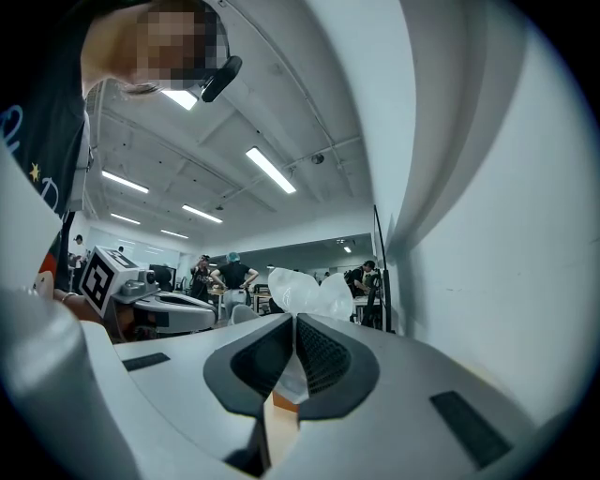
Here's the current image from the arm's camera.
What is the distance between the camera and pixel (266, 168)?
roughly 215 centimeters
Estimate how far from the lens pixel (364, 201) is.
roughly 323 centimeters
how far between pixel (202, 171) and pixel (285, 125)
roughly 239 centimeters
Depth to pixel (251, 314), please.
roughly 168 centimeters
